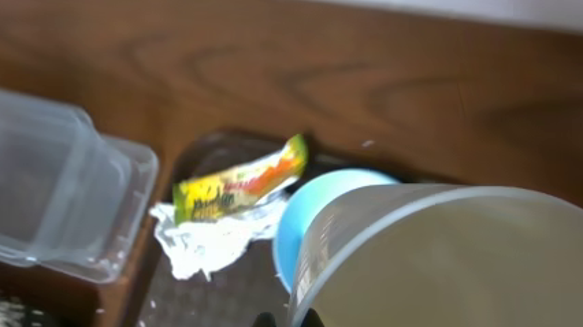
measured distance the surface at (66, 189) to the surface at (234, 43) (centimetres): 23.7
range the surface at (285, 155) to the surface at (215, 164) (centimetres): 7.5
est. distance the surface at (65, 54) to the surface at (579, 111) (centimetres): 54.3
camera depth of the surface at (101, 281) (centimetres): 41.5
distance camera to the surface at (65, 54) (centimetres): 52.1
